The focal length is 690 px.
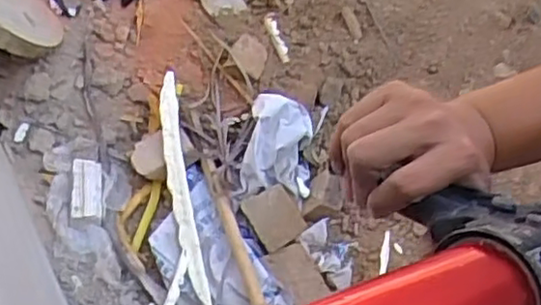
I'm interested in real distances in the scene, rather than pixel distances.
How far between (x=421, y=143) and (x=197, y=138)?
135.0 cm

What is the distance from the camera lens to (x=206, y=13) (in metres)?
1.970

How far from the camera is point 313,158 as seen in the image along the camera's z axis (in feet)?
5.551

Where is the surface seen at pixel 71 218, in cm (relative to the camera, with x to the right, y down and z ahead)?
(-46.7, 15.4, 163.3)

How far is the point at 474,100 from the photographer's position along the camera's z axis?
48.9 cm

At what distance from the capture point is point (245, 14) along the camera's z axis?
6.412ft

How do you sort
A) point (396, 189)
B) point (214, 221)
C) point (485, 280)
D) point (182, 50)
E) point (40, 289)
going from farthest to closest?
1. point (182, 50)
2. point (214, 221)
3. point (40, 289)
4. point (396, 189)
5. point (485, 280)

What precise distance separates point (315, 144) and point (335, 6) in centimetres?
45.3

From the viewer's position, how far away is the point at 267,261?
160.3 cm

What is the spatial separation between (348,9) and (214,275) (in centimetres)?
82.8

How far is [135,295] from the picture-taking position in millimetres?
1595

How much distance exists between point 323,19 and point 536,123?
4.819 feet

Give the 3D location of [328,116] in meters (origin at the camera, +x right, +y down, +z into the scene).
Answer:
(0.150, -0.092, 1.775)

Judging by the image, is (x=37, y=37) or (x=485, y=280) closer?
(x=485, y=280)

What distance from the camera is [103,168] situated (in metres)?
1.741

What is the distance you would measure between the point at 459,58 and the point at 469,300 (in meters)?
1.588

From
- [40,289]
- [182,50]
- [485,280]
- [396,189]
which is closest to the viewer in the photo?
[485,280]

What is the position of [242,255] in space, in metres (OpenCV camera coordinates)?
(-0.063, 0.236, 1.604)

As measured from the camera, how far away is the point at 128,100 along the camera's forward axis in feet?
6.068

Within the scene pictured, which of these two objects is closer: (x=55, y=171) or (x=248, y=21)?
(x=55, y=171)

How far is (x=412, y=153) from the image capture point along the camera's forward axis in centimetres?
43.2

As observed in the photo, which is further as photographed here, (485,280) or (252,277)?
(252,277)

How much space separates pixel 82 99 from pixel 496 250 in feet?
5.411
